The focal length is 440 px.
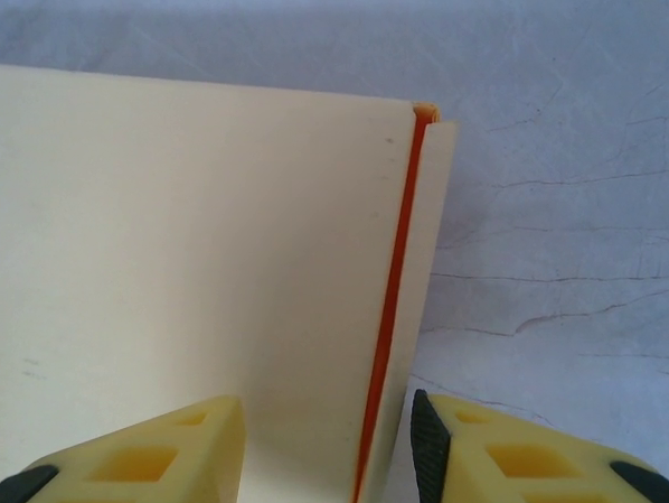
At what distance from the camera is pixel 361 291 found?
8.7 centimetres

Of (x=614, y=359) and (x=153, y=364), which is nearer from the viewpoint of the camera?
(x=153, y=364)

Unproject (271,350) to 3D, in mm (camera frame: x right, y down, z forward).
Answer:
(-13, 21, 93)

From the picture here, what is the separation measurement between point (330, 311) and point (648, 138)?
96mm

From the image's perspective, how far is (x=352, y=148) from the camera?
85 mm

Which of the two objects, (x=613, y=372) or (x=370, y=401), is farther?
(x=613, y=372)

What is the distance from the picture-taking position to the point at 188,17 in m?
0.138

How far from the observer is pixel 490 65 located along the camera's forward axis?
0.122 m

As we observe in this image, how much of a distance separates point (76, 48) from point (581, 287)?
0.177 meters

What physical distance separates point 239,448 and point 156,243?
0.158 feet

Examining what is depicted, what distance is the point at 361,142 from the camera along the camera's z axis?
8.4cm

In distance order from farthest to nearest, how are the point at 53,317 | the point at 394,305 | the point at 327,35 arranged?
the point at 327,35
the point at 53,317
the point at 394,305

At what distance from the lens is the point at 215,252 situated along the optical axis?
0.306ft

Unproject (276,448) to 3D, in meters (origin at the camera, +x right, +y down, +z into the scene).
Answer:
(-0.013, 0.044, 0.097)

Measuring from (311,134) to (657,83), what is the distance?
94mm

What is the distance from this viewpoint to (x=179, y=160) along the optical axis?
0.318ft

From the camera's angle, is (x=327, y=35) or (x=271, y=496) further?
(x=327, y=35)

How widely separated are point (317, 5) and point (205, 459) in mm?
124

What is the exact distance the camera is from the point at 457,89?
0.406 ft

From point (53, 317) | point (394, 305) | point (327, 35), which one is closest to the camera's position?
point (394, 305)

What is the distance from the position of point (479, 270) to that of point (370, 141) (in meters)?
0.060

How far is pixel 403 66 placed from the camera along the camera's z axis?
4.97 inches

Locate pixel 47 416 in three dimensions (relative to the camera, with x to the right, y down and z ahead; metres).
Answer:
(-0.073, 0.042, 0.109)
